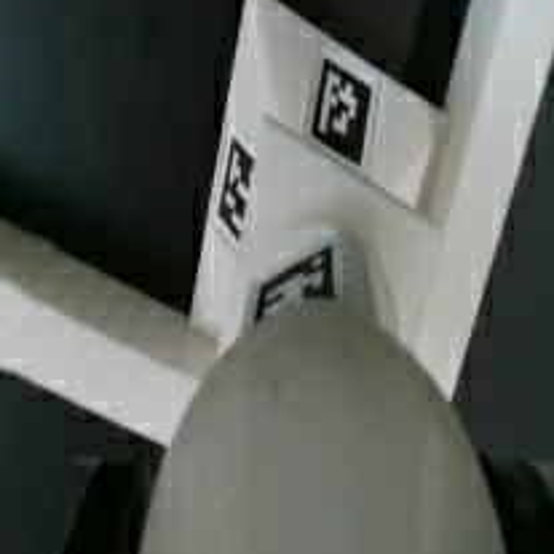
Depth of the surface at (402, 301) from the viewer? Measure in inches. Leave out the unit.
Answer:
5.0
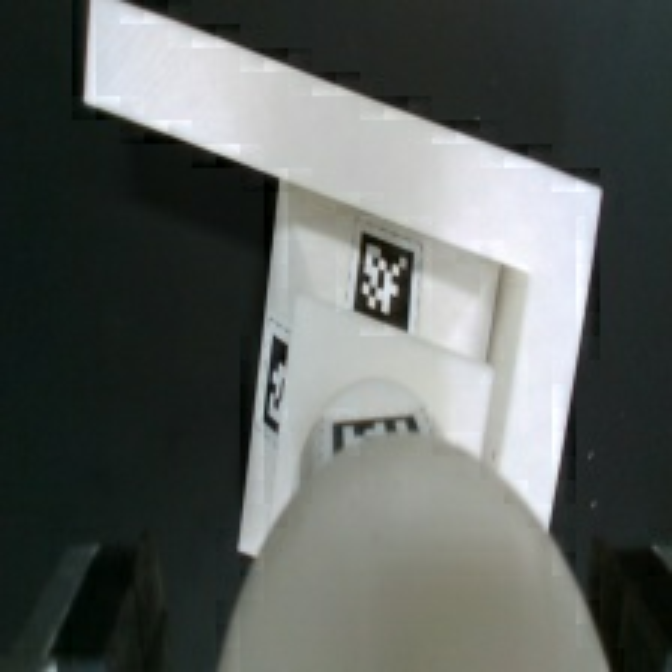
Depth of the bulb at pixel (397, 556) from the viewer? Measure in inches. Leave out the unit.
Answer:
2.7
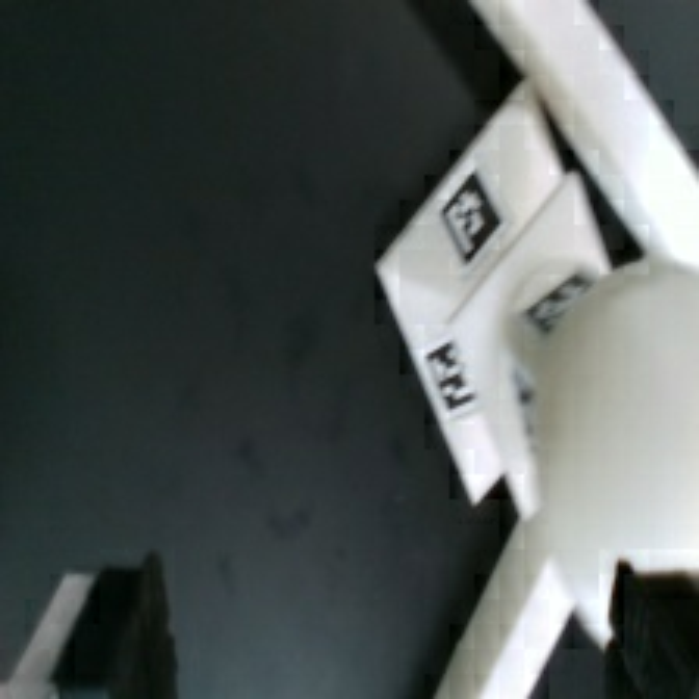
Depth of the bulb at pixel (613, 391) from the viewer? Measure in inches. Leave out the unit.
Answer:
4.9
